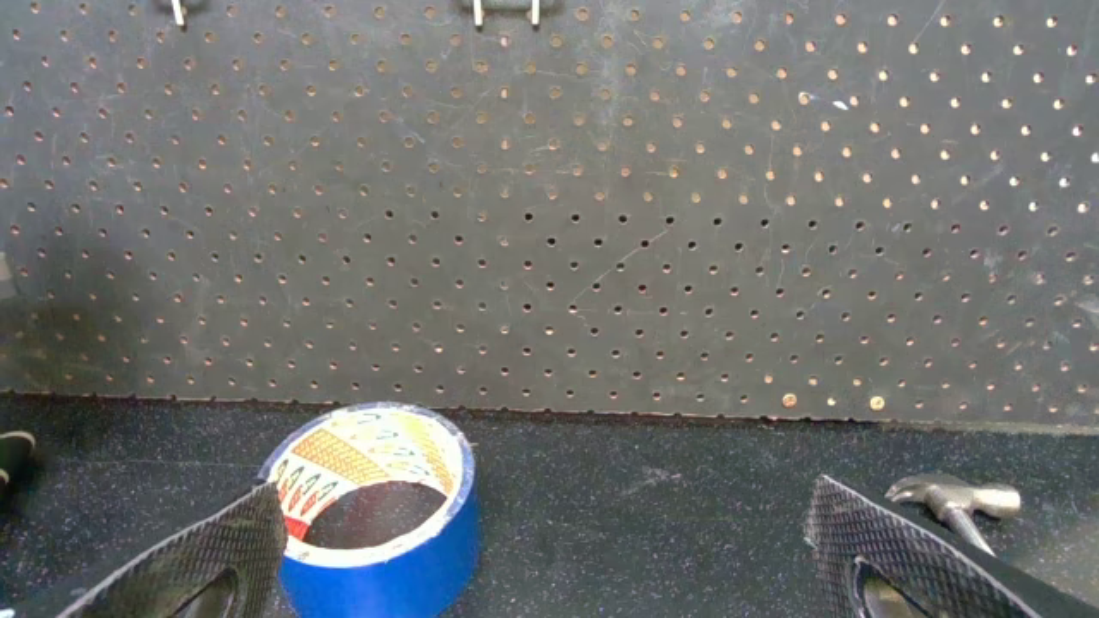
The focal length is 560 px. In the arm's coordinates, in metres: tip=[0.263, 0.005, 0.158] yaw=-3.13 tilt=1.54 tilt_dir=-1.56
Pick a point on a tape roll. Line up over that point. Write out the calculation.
Tape roll: at (387, 558)
Spot straight below the gripper: below the picture
Gap right in the picture ≈ -0.055 m
Gap up in the picture ≈ 0.055 m
Picture right, in the arm's axes = (cos(yaw), sin(yaw)) = (cos(-3.13), sin(-3.13)) = (-1.000, -0.012)
Picture up, in the arm's axes = (-sin(yaw), cos(yaw)) = (0.012, -1.000)
Move = gap right × picture right + gap up × picture up = -0.055 × (-1.000, -0.012) + 0.055 × (0.012, -1.000) = (0.056, -0.054) m
Target = tip + move = (0.263, 0.005) + (0.056, -0.054) = (0.319, -0.049) m
Length of the move = √(0.056² + (-0.054)²) = 0.078 m
Lined up to begin with (within 0.02 m)? 0.078 ≥ 0.02, so no
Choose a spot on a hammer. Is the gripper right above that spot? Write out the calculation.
Hammer: at (953, 498)
Spot straight below the gripper: below the picture
Gap right in the picture ≈ 0.188 m
Gap up in the picture ≈ 0.114 m
Picture right, in the arm's axes = (cos(yaw), sin(yaw)) = (cos(-3.13), sin(-3.13)) = (-1.000, -0.012)
Picture up, in the arm's axes = (-sin(yaw), cos(yaw)) = (0.012, -1.000)
Move = gap right × picture right + gap up × picture up = 0.188 × (-1.000, -0.012) + 0.114 × (0.012, -1.000) = (-0.187, -0.116) m
Target = tip + move = (0.263, 0.005) + (-0.187, -0.116) = (0.076, -0.111) m
Length of the move = √((-0.187)² + (-0.116)²) = 0.220 m
Lined up (within 0.02 m)? 0.220 ≥ 0.02, so no
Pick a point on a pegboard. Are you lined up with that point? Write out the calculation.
Pegboard: at (550, 224)
Spot straight below the gripper: below the picture
Gap right in the picture ≈ -0.002 m
Gap up in the picture ≈ 0.216 m
Picture right, in the arm's axes = (cos(yaw), sin(yaw)) = (cos(-3.13), sin(-3.13)) = (-1.000, -0.012)
Picture up, in the arm's axes = (-sin(yaw), cos(yaw)) = (0.012, -1.000)
Move = gap right × picture right + gap up × picture up = -0.002 × (-1.000, -0.012) + 0.216 × (0.012, -1.000) = (0.005, -0.216) m
Target = tip + move = (0.263, 0.005) + (0.005, -0.216) = (0.268, -0.211) m
Length of the move = √(0.005² + (-0.216)²) = 0.216 m
Lined up (within 0.02 m)? 0.216 ≥ 0.02, so no
